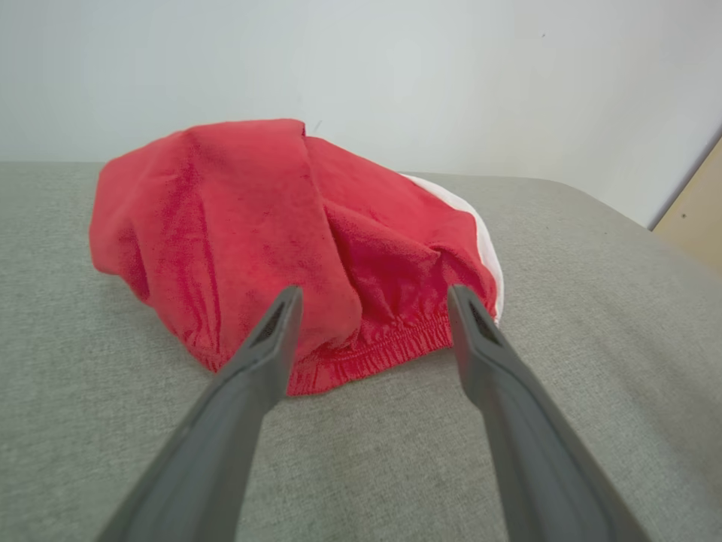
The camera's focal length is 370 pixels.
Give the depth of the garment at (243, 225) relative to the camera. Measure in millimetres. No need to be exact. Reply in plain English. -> From the lens, the garment at (243, 225) is about 138 millimeters away.
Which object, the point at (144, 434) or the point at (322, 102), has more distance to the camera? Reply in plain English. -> Between the point at (322, 102) and the point at (144, 434), the one that lies farther from the camera is the point at (322, 102).
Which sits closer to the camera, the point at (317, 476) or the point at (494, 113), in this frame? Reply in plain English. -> The nearer to the camera, of the point at (317, 476) and the point at (494, 113), is the point at (317, 476).
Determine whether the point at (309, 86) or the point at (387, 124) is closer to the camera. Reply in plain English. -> Out of the point at (309, 86) and the point at (387, 124), closest to the camera is the point at (309, 86).
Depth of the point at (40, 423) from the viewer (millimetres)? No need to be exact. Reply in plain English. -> The camera's distance to the point at (40, 423) comes out to 129 millimeters.
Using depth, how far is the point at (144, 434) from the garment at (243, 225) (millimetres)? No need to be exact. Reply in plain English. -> The Euclidean distance from the point at (144, 434) to the garment at (243, 225) measures 84 millimeters.
